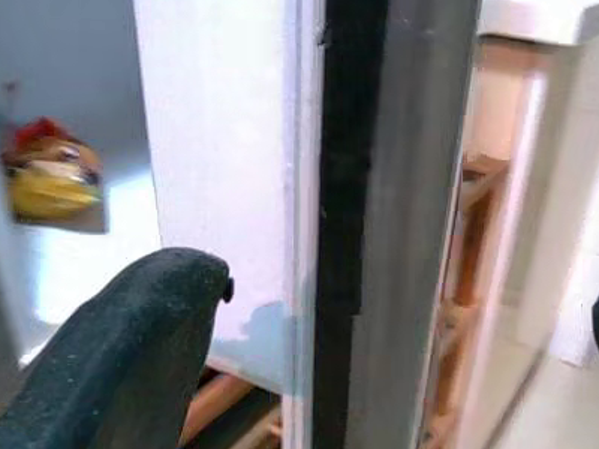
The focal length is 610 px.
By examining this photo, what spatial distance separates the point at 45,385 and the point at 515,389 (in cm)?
106.2

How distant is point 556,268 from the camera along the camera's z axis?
37.96 inches

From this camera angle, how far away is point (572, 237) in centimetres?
99.4

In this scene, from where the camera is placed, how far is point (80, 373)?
0.213ft

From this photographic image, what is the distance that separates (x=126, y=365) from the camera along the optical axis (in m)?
0.07

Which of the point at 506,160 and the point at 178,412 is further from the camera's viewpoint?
the point at 506,160

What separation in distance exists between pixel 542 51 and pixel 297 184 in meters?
0.49

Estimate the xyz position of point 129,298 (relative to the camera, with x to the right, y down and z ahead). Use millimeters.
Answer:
(-21, 9, 77)

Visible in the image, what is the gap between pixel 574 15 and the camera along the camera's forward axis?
0.54 meters

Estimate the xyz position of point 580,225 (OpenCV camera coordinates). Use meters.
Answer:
(0.504, 0.001, 1.029)

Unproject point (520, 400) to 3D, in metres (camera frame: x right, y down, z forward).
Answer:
(0.417, 0.333, 1.093)

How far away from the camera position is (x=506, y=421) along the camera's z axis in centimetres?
105.0

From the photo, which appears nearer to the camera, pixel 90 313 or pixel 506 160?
pixel 90 313

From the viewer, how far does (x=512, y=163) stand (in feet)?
2.08

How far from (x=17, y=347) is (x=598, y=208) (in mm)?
1027

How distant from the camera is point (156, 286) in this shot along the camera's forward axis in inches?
3.16

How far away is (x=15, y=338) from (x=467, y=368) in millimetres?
618

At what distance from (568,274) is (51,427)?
1168 mm

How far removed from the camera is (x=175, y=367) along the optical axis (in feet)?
0.27

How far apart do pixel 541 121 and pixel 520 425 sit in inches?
25.43
